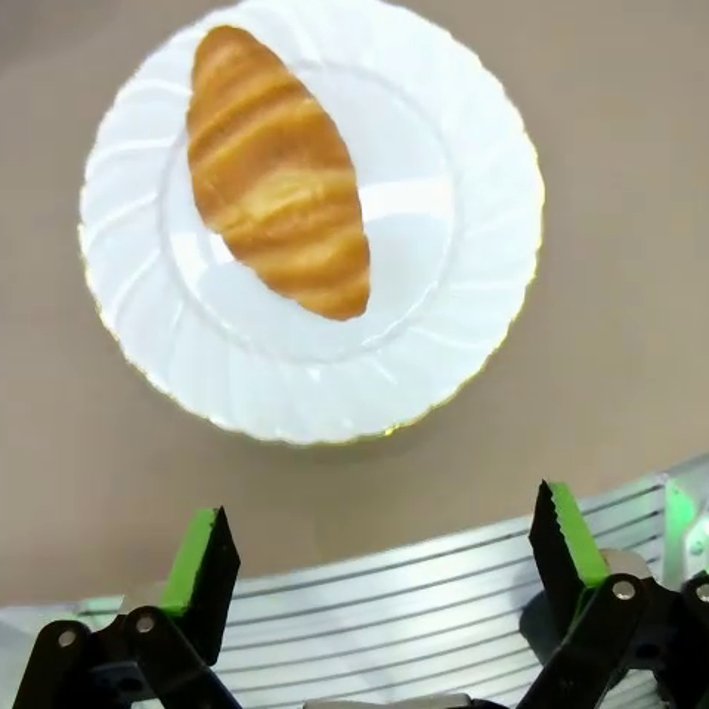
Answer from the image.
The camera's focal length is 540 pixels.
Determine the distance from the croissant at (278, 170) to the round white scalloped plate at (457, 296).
0.106m.
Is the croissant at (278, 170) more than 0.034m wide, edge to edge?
Yep.
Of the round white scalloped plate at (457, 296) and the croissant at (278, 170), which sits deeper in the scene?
The round white scalloped plate.
